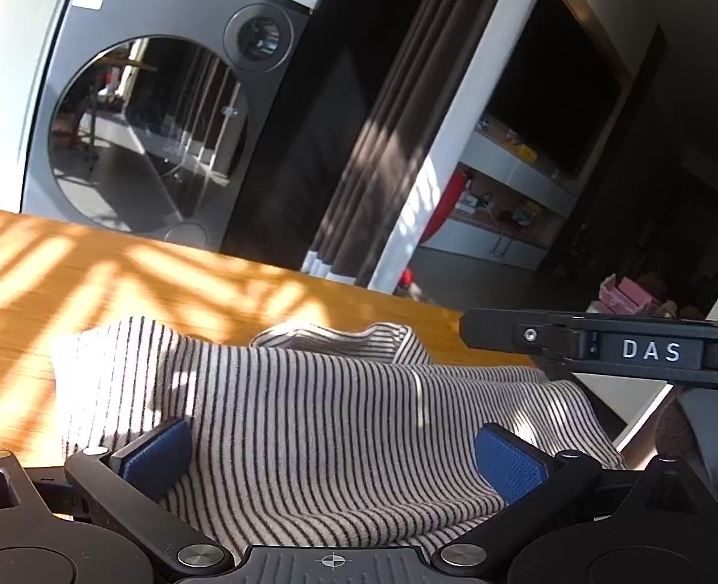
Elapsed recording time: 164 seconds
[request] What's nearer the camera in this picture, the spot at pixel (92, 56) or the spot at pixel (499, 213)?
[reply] The spot at pixel (92, 56)
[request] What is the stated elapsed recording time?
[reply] 164 seconds
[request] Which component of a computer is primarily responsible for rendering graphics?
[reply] The graphics processing unit (GPU)
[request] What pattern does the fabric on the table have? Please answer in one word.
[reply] Striped
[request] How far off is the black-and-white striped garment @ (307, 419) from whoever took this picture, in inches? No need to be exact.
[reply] ~6 inches
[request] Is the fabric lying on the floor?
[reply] No, the fabric is lying on a table.
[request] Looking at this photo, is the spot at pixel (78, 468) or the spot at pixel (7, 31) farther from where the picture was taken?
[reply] The spot at pixel (7, 31)
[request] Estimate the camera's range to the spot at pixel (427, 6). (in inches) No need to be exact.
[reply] ~46 inches
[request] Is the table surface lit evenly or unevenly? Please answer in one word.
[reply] Unevenly
